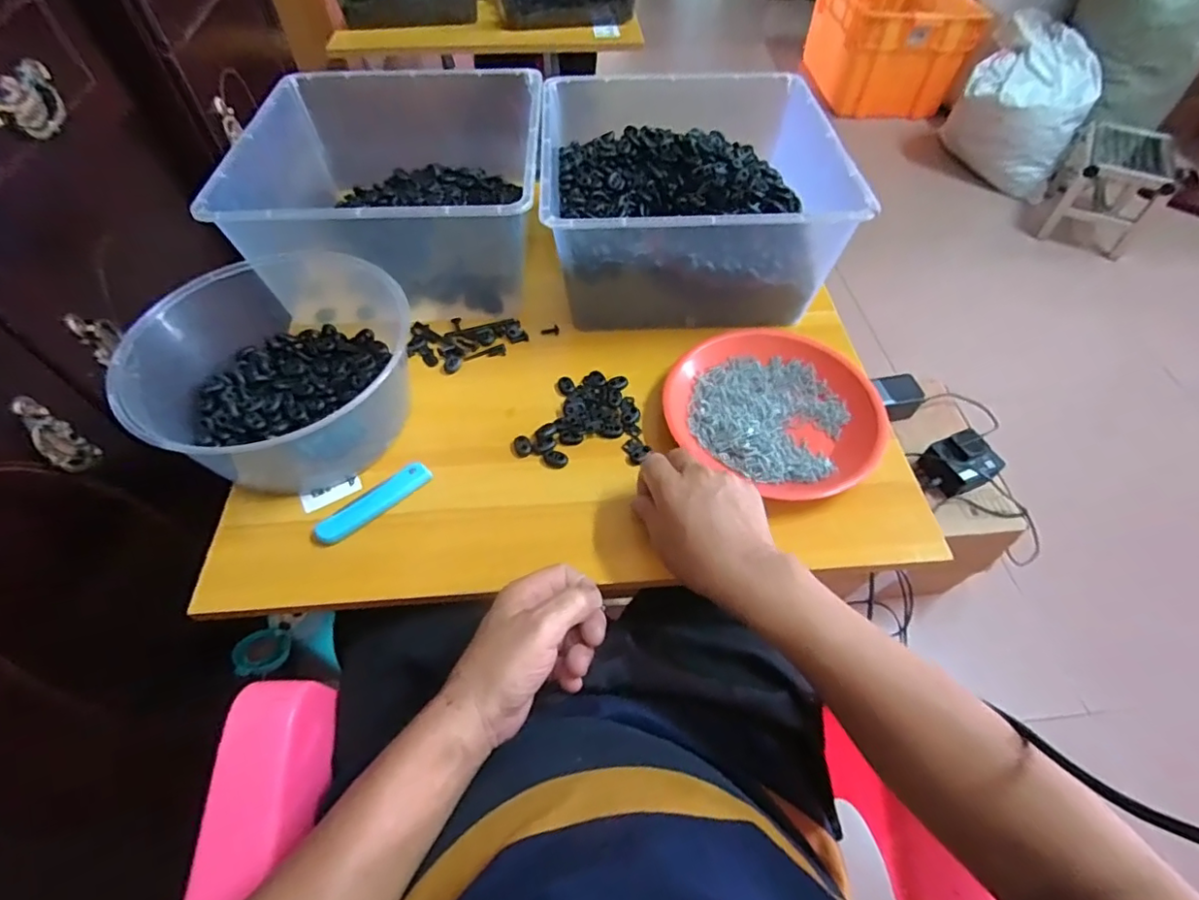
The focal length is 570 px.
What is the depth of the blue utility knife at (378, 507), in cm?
48.2
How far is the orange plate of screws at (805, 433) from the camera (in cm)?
52.4
